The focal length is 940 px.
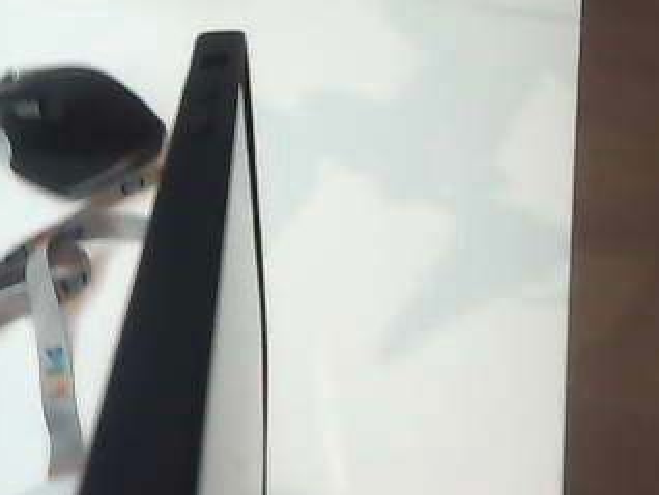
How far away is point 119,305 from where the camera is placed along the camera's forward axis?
471 mm

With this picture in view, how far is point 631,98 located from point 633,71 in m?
0.088

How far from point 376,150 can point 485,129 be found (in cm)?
7.1

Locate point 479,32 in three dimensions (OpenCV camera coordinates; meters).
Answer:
(0.104, -0.149, 0.648)

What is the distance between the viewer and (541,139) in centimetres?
57.4

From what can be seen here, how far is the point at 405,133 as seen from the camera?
0.572 metres

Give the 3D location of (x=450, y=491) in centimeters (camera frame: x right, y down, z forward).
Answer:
(5.1, 10.4, 41.3)

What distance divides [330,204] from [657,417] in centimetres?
94.4

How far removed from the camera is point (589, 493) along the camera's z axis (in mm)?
1239

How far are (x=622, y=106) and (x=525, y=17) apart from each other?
1186 mm

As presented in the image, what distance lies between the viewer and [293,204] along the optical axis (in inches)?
20.63

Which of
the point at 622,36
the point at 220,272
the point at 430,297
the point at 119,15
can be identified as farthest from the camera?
the point at 622,36

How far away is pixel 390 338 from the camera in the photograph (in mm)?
466

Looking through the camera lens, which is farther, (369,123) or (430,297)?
(369,123)

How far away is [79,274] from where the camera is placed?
47.2 cm

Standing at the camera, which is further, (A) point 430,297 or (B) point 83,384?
(A) point 430,297

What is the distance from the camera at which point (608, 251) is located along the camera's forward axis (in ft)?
4.987

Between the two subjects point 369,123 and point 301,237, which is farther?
point 369,123

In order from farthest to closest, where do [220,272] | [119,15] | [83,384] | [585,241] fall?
1. [585,241]
2. [119,15]
3. [83,384]
4. [220,272]

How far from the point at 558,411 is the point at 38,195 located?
0.296 metres

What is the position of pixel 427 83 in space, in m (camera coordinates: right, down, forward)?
(0.064, -0.106, 0.606)

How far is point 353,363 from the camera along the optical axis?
45.4 cm

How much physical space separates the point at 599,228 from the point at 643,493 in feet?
1.511
